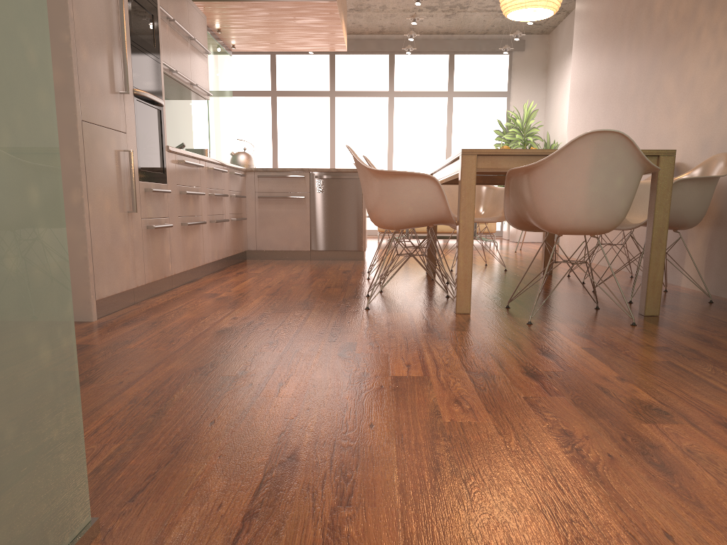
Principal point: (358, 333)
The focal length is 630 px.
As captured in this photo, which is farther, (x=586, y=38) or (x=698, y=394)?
(x=586, y=38)

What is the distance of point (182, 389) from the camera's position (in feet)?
6.09

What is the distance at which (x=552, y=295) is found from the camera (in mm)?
3886

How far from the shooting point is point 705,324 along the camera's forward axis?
2.94m

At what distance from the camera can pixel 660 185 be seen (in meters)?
3.04

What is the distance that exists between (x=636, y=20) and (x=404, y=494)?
544 centimetres

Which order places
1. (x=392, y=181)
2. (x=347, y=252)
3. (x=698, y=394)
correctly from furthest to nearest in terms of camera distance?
1. (x=347, y=252)
2. (x=392, y=181)
3. (x=698, y=394)

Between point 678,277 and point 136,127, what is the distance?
3685 mm

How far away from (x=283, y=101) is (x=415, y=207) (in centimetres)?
856

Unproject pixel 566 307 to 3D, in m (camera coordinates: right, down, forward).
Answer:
(1.13, -0.14, 3.42)

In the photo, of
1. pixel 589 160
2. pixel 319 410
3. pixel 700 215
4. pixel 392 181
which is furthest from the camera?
pixel 700 215

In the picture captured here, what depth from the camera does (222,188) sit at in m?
5.29

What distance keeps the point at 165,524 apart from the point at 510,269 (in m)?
4.83

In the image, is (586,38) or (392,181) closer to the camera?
(392,181)

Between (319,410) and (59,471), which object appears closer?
(59,471)

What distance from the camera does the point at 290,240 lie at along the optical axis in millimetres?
6290

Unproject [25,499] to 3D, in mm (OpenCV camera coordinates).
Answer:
(-444, 221, 834)

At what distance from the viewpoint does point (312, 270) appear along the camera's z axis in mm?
5283

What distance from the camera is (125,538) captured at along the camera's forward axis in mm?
1026

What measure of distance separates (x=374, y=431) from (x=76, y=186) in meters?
2.03

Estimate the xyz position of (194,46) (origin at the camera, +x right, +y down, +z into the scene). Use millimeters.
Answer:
(-1447, -2535, 5535)

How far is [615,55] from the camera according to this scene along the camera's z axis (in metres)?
5.67

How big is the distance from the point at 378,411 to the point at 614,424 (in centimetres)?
60
